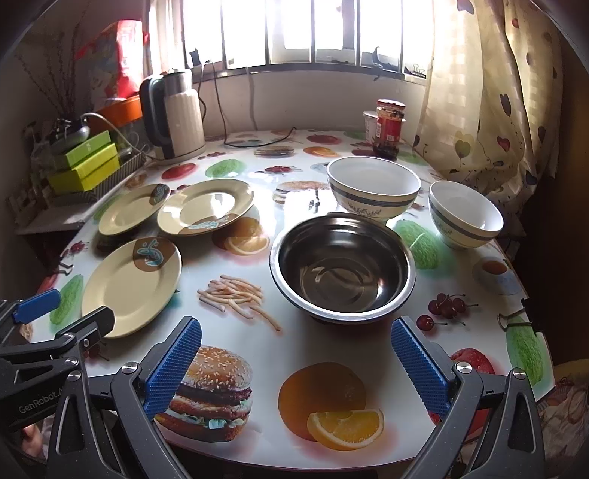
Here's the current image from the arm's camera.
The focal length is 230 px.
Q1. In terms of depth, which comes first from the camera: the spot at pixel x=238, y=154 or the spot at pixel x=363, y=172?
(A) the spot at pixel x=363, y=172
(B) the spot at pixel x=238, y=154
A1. (A) the spot at pixel x=363, y=172

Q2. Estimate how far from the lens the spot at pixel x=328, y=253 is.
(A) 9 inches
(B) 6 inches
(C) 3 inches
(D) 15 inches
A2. (A) 9 inches

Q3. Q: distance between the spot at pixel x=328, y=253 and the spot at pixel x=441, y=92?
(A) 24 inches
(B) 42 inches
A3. (A) 24 inches

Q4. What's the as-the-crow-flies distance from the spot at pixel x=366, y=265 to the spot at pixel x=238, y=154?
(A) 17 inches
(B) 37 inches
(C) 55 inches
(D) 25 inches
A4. (A) 17 inches

